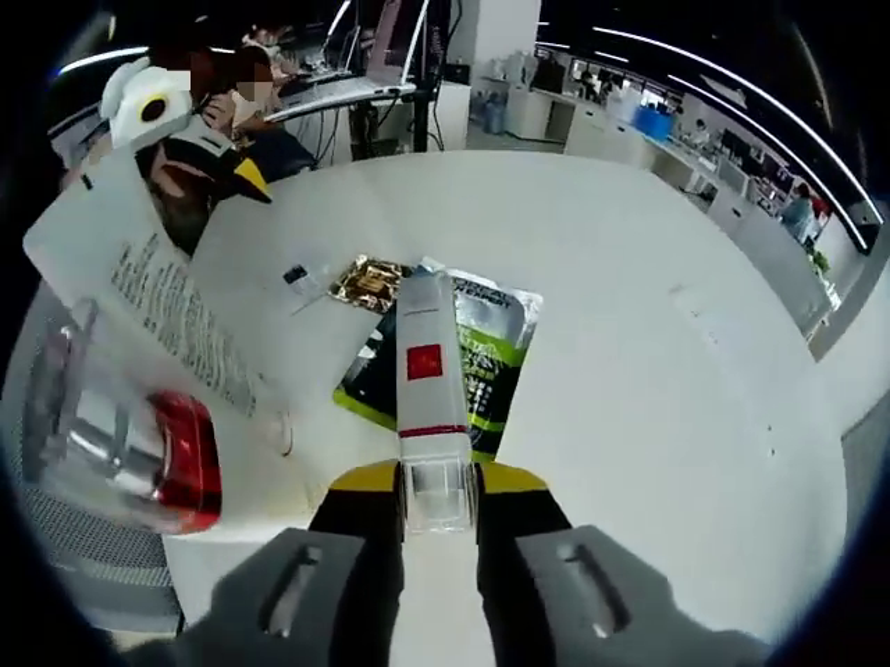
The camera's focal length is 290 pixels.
Between the white bottle at 429,403 and the gold sachet at 367,281, the distance is 174 mm.
From the image, the width of the white bottle at 429,403 is estimated at 27 mm.
Of the two, the gold sachet at 367,281 and the green pouch at 488,364, the farther is the gold sachet.
The Euclidean distance from the bench at 654,360 to the green pouch at 488,364 measures 167 mm.
From the lens, the white bottle at 429,403 is about 110 mm away.
